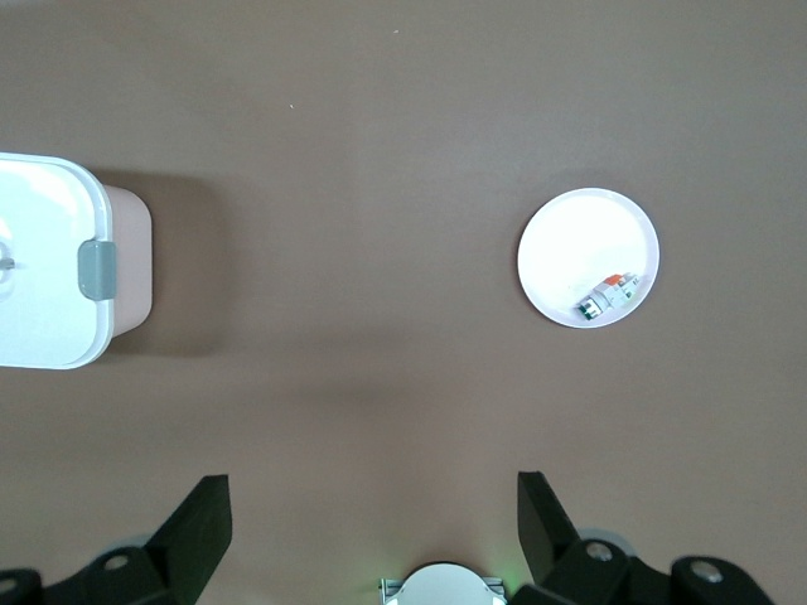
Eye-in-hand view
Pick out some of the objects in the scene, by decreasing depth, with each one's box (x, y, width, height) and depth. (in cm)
1. white round plate: [517, 188, 142, 141], 65.1 cm
2. small toy ambulance: [576, 274, 63, 46], 63.6 cm
3. white plastic container: [0, 153, 153, 216], 53.2 cm

